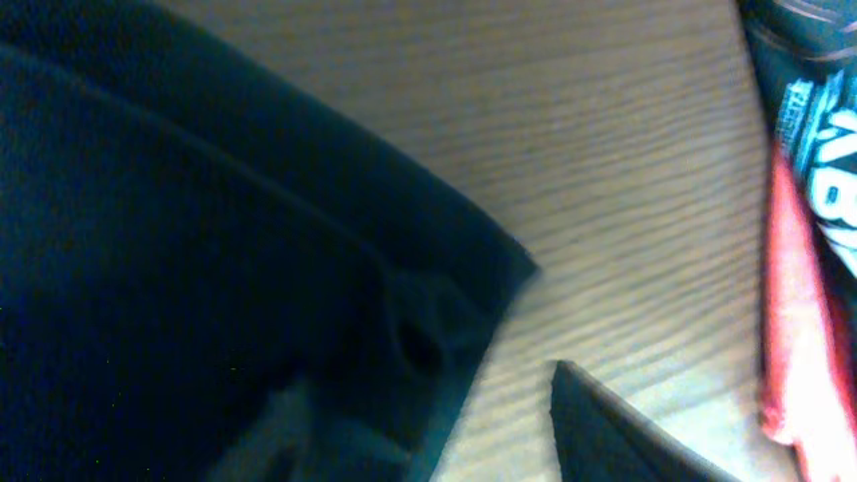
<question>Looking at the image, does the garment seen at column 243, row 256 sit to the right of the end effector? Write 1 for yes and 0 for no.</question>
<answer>0</answer>
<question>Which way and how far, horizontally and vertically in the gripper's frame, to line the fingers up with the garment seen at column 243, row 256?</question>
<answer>left 4.1 cm and up 2.7 cm</answer>
